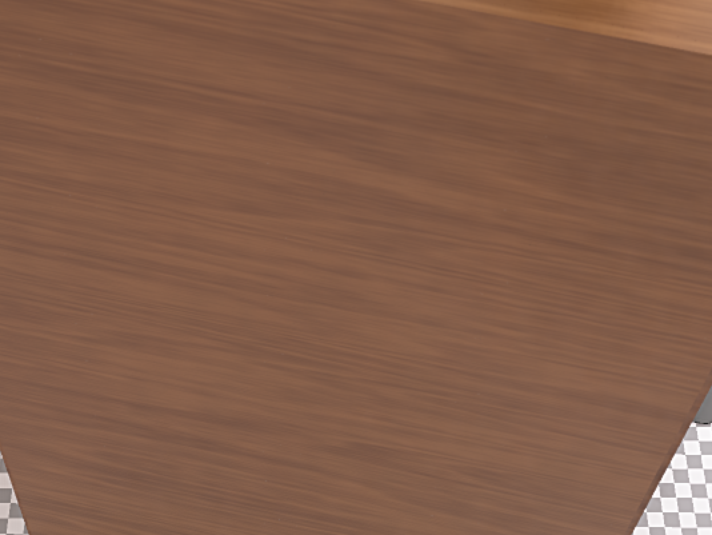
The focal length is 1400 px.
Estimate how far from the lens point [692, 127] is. 0.376m
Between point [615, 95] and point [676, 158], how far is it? 0.029m
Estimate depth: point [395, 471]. 0.574m
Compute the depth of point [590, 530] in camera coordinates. 0.582m
